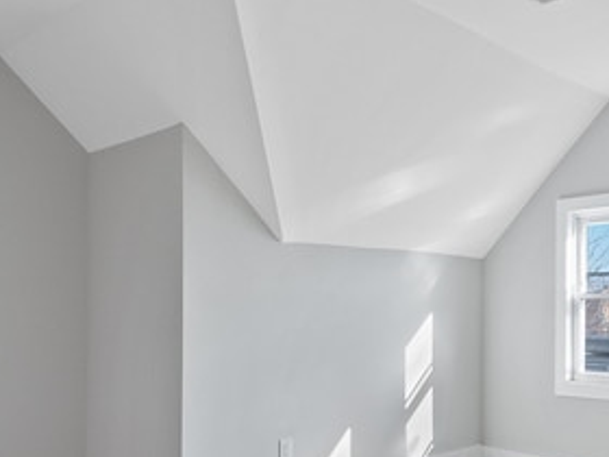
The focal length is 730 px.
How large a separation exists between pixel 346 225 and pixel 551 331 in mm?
1682

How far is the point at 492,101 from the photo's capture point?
13.4 feet

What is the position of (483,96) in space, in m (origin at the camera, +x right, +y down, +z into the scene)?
(0.99, -0.72, 4.01)

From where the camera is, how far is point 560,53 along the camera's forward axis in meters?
3.83

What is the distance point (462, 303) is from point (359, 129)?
1976mm

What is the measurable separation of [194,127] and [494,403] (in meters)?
2.93

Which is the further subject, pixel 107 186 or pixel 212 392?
pixel 107 186

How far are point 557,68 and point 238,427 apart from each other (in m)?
2.66

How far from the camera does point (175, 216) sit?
394 centimetres

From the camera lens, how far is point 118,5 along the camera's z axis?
3.55 m

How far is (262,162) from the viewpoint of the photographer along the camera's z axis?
3763mm

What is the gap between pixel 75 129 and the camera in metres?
4.66

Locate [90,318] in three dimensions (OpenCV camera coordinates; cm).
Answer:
(-124, 55, 463)

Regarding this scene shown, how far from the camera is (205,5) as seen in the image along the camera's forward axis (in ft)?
10.5

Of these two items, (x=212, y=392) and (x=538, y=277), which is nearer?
(x=212, y=392)

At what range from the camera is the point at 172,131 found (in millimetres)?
4028

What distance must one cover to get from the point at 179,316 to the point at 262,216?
0.72 metres

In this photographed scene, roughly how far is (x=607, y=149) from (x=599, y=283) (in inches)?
35.4

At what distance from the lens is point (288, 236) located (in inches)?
167

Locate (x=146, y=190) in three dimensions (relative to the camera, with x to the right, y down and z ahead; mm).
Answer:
(-809, -184, 4198)
